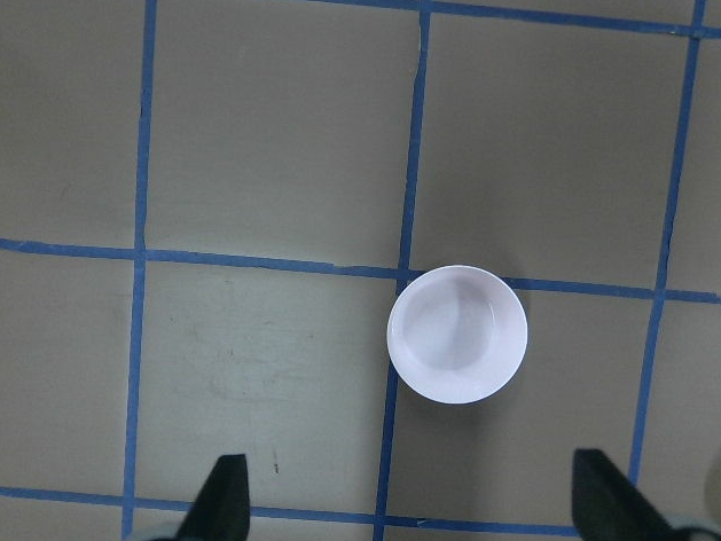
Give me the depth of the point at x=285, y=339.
The camera is 49.9 centimetres from the point at x=285, y=339.
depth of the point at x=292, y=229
Estimated at 49.0 centimetres.
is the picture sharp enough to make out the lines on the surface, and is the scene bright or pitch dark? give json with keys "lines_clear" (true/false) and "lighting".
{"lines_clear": true, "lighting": "bright"}
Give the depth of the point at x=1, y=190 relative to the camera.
Approximately 48.5 centimetres.
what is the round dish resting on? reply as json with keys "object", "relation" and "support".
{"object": "round dish", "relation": "on", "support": "flat surface marked with blue lines"}
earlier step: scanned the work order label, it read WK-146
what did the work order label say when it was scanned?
WK-146
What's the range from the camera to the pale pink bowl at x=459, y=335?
Around 49.7 centimetres.
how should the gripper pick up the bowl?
pinch it gently by the rim
